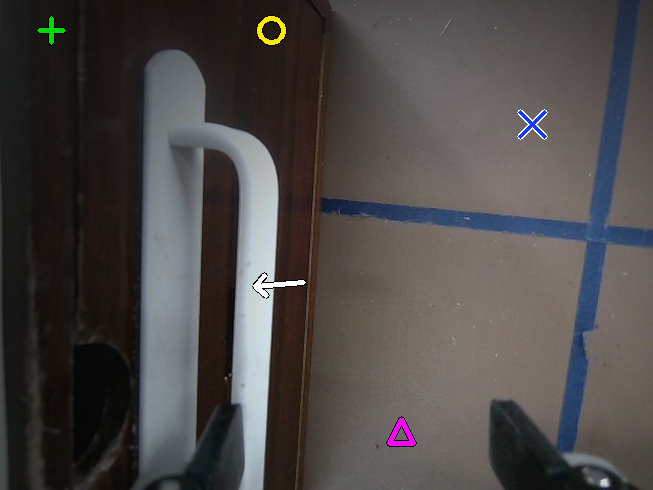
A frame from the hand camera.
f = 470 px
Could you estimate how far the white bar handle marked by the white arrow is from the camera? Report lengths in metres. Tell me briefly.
Looks like 0.140 metres.

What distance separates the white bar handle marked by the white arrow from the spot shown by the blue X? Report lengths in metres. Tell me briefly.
Around 0.198 metres, point to point.

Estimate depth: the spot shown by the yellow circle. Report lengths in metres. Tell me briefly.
I'd say 0.212 metres.

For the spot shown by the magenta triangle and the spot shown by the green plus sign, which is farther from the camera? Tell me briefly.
Farther: the spot shown by the magenta triangle

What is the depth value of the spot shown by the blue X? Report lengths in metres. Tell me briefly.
Approximately 0.262 metres.

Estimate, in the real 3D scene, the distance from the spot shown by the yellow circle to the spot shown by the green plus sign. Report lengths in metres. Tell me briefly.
Looks like 0.123 metres.

